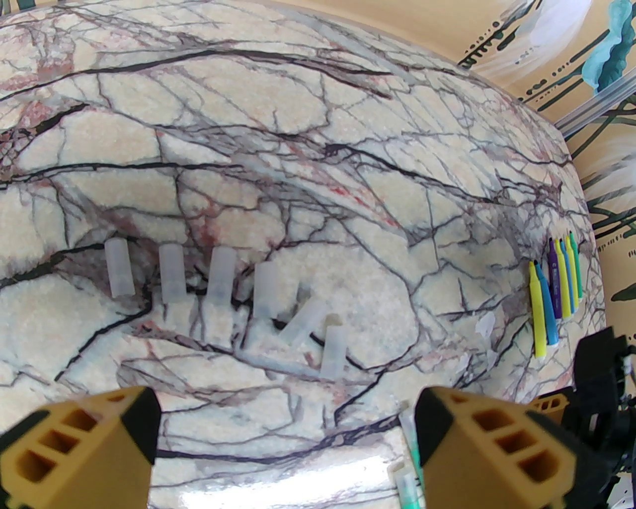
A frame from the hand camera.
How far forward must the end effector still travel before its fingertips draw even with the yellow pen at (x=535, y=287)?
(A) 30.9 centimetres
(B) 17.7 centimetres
B
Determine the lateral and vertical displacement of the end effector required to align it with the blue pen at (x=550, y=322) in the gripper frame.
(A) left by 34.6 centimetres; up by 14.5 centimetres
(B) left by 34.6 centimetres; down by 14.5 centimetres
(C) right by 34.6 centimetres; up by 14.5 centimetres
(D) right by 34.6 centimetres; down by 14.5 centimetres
D
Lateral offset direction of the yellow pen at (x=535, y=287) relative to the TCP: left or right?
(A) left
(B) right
B
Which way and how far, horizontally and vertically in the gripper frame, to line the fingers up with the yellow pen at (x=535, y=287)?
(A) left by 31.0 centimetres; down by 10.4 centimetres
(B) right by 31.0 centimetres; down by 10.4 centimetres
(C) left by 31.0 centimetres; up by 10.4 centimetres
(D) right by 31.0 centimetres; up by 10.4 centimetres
B
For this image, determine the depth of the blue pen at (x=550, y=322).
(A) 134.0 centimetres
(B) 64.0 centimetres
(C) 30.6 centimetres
C
